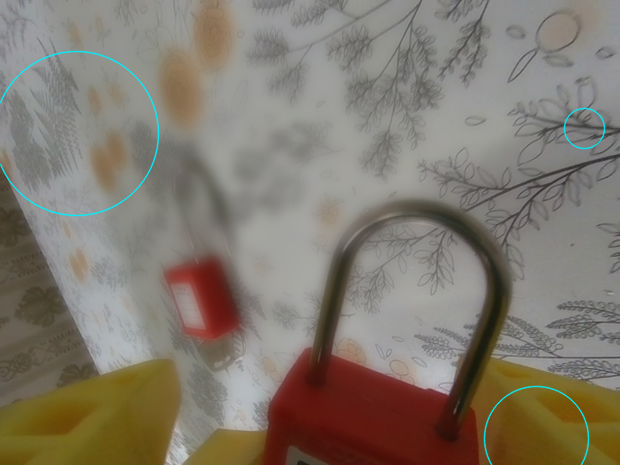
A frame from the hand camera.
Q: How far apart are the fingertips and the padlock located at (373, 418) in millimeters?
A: 22 millimeters
